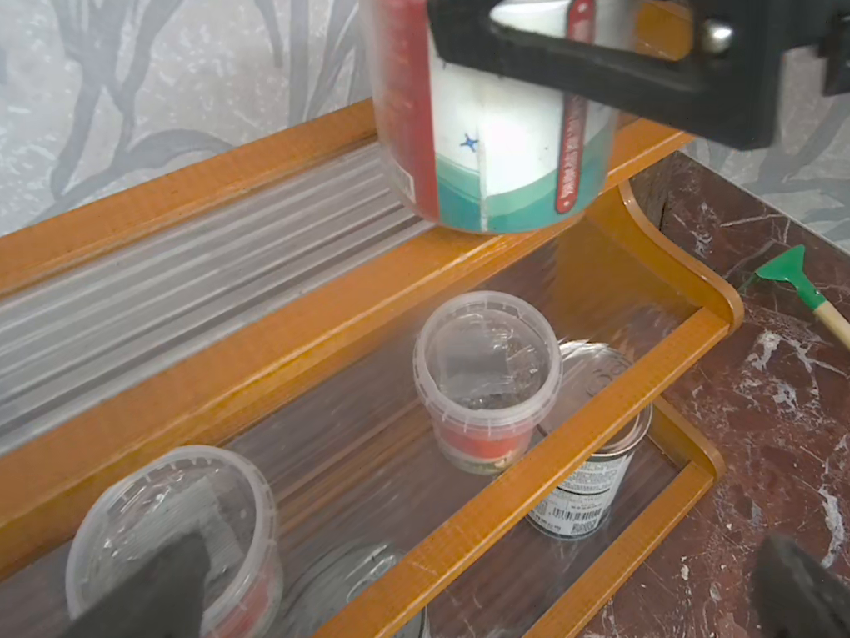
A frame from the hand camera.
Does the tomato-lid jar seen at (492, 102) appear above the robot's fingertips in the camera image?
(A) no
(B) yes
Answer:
B
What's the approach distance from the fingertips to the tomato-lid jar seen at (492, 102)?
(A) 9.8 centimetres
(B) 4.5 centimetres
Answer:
A
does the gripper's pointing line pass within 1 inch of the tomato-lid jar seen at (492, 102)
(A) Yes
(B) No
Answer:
B
